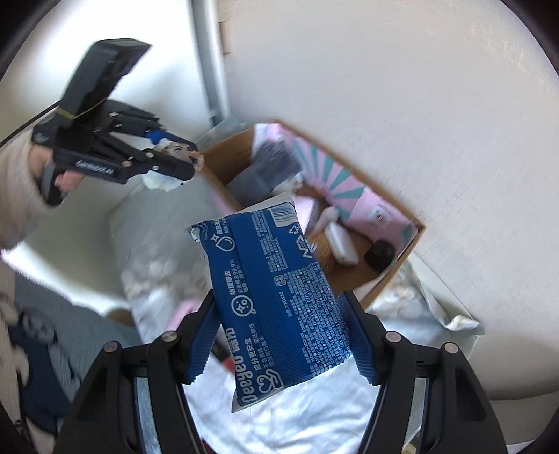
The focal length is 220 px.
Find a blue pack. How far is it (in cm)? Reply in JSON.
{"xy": [282, 322], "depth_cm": 9.0}
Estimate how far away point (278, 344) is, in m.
0.085
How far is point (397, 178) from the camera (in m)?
0.247
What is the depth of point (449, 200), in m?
0.196
